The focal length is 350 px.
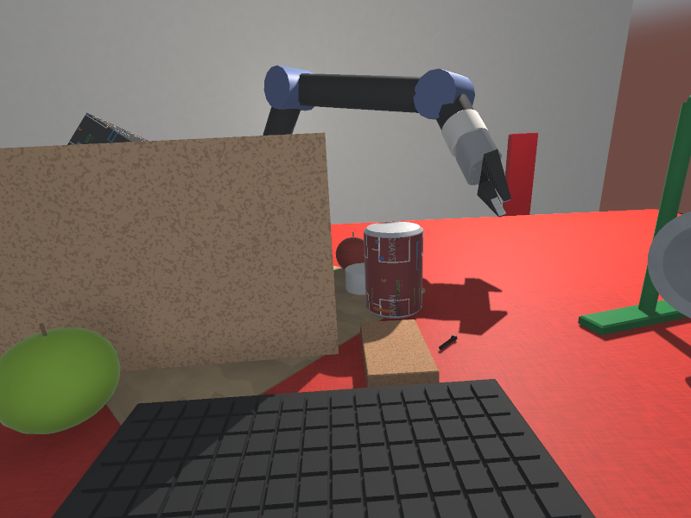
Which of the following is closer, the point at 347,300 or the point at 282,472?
the point at 282,472

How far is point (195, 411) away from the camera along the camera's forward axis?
27.4cm

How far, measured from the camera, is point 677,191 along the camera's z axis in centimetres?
36.4

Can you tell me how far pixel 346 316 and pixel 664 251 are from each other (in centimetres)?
33.7

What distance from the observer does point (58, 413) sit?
0.847 ft

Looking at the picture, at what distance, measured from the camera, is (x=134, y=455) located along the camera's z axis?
236 millimetres

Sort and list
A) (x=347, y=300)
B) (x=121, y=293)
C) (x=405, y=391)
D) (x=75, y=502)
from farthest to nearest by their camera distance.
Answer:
(x=347, y=300) → (x=121, y=293) → (x=405, y=391) → (x=75, y=502)

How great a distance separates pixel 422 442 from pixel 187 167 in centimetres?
28.7

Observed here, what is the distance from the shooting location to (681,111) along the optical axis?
1.146 ft

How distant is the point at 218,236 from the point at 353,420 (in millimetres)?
198

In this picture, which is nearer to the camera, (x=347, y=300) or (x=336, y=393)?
(x=336, y=393)

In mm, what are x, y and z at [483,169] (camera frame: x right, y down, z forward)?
(210, -136, 539)

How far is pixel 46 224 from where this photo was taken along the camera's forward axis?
0.314 m

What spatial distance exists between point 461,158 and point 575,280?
0.841 feet

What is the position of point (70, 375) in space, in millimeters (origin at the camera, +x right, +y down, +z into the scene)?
(-203, 86, 262)

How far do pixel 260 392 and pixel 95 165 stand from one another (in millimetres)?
243

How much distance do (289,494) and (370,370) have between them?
0.123m

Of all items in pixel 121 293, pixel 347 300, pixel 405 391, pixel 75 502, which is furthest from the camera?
pixel 347 300

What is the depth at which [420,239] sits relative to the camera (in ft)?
1.391

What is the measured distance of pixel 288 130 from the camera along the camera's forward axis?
77.7 cm

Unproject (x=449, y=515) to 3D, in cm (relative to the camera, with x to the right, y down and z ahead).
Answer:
(5.5, 13.6, 18.8)

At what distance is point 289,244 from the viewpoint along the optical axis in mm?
335

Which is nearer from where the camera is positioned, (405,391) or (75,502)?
(75,502)
